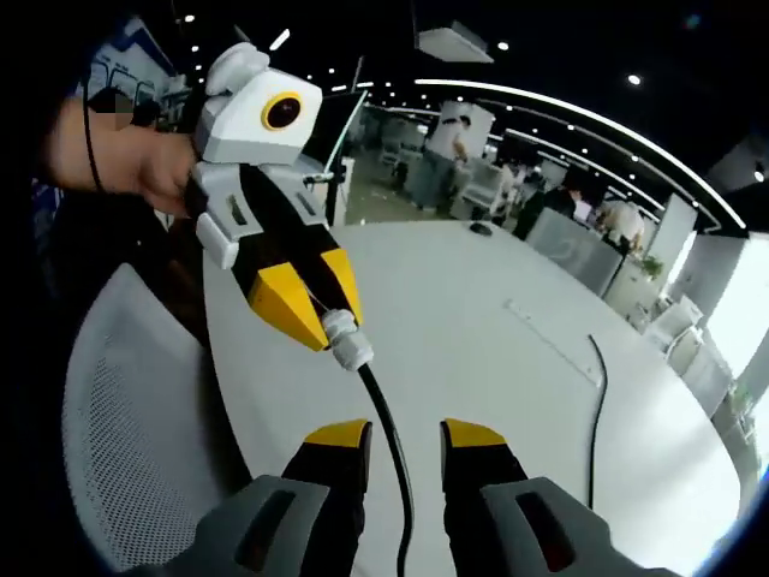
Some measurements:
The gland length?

I'd put the gland at 31 millimeters.

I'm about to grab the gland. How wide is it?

About 18 millimeters across.

